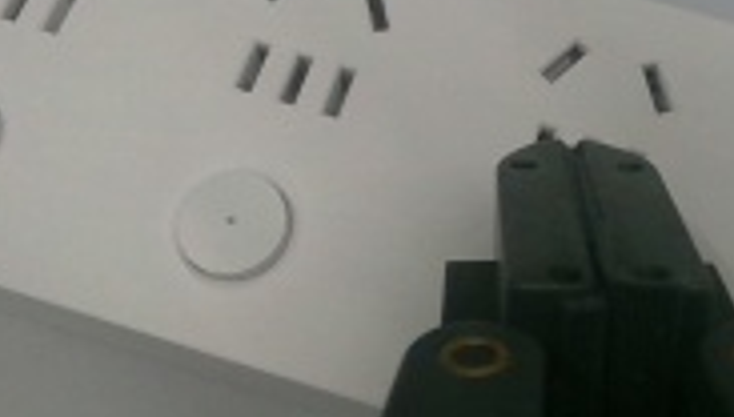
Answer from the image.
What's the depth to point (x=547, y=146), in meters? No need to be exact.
0.11 meters

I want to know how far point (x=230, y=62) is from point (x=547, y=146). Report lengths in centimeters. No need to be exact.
5 centimeters

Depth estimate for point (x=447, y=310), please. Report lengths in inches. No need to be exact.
3 inches

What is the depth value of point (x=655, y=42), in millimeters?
120 millimeters

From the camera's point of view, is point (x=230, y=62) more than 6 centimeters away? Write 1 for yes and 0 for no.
1

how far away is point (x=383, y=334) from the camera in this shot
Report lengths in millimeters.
111 millimeters

